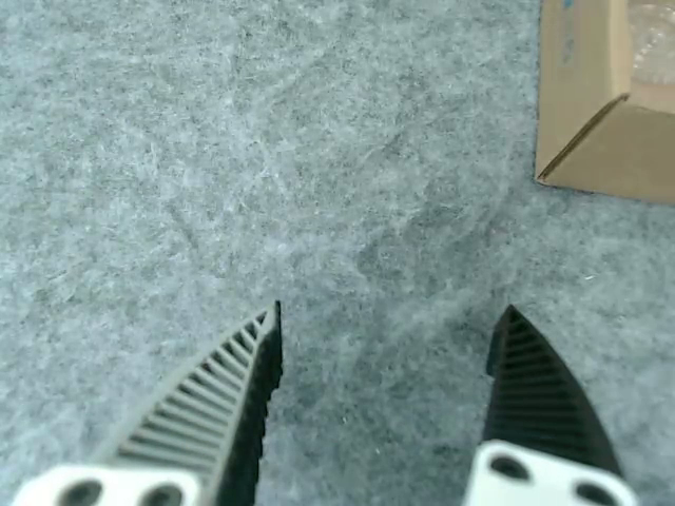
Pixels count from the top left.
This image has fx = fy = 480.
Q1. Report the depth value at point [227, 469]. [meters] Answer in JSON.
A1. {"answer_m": 0.081}

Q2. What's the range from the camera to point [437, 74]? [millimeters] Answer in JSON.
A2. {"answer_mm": 186}

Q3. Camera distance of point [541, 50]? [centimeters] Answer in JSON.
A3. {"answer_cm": 19.1}

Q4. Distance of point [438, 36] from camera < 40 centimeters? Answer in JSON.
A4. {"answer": true}

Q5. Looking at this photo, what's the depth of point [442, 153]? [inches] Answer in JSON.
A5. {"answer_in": 6.9}

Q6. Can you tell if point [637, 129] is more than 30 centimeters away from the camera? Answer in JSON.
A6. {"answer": false}

